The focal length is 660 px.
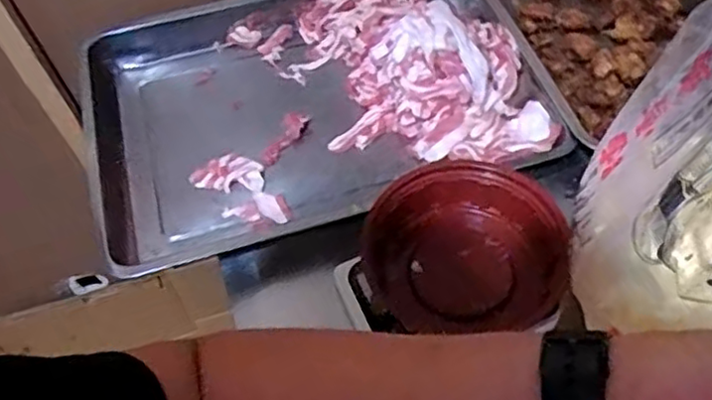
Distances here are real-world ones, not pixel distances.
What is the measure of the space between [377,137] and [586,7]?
32.7 centimetres

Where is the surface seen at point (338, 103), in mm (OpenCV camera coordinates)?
(-21, -112, 766)

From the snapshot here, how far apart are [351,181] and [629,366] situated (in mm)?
508

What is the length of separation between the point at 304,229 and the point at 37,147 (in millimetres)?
513

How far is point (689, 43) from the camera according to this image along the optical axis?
475 millimetres

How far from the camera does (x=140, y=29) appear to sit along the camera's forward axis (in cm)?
80.7

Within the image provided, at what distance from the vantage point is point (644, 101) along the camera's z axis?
0.508 metres

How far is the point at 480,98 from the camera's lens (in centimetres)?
69.5

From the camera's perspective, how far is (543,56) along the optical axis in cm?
76.7

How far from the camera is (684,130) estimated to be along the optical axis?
447mm

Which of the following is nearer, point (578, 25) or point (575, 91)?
point (575, 91)

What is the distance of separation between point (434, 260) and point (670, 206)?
284mm

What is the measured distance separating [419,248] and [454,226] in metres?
0.040

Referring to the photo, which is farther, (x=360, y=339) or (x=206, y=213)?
(x=206, y=213)

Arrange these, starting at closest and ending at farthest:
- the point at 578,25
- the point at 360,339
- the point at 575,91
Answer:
the point at 360,339, the point at 575,91, the point at 578,25

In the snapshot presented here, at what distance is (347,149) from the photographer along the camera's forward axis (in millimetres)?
738

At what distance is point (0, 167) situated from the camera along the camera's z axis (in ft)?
3.094

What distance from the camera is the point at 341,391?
0.932 feet

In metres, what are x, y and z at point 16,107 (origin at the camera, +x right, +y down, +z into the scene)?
(-0.456, -0.124, 0.884)

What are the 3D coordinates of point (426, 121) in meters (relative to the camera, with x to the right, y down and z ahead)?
(0.076, -0.085, 0.712)

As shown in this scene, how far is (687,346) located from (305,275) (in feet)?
1.495

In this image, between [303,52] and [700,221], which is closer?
[700,221]

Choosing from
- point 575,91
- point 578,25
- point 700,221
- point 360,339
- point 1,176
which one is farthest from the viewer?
point 1,176
